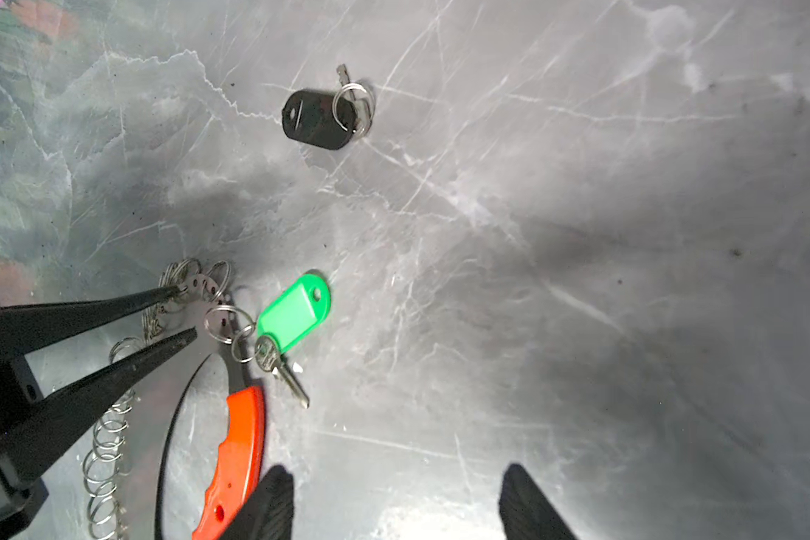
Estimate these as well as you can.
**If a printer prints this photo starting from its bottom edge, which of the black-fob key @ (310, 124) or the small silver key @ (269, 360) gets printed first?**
the small silver key

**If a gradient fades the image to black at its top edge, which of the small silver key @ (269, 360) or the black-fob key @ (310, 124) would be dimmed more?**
the black-fob key

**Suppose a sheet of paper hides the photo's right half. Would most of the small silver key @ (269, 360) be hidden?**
no

